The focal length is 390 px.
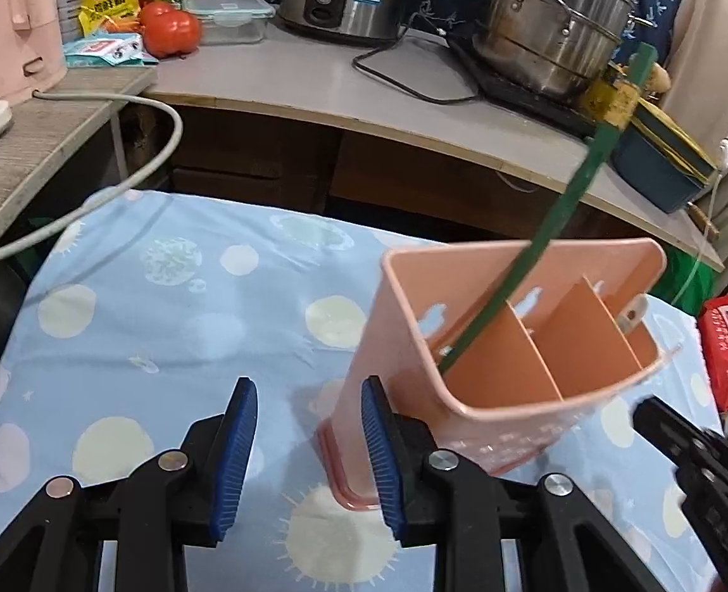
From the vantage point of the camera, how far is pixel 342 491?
0.668ft

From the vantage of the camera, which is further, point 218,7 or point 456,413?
point 218,7

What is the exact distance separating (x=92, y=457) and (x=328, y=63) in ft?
1.941

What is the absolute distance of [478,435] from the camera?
105mm

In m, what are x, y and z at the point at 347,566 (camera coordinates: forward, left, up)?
(0.178, 0.003, -0.150)

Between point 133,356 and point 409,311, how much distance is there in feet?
0.653

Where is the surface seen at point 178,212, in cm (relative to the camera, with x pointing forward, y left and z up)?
(30.6, 16.0, 7.3)

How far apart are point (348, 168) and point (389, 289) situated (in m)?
0.508

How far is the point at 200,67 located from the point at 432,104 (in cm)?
33.4

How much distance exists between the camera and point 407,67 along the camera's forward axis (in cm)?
60.5

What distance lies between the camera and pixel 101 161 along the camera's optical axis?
412 millimetres

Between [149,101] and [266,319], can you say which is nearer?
[266,319]

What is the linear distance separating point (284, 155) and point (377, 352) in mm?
542

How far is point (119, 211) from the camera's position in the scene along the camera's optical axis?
28.8 centimetres

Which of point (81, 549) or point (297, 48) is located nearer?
point (81, 549)

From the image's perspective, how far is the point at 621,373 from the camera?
0.158 metres

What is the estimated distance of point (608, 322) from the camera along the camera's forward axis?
168 mm

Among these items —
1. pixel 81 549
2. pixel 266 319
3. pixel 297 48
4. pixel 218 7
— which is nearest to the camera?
pixel 81 549

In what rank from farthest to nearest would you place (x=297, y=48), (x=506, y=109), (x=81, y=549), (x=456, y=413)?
1. (x=506, y=109)
2. (x=297, y=48)
3. (x=456, y=413)
4. (x=81, y=549)

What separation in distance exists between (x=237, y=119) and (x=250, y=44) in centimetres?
15.0

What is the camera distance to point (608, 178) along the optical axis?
0.551 metres

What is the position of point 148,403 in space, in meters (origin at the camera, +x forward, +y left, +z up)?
(0.205, 0.129, -0.068)

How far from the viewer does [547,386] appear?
0.142 m
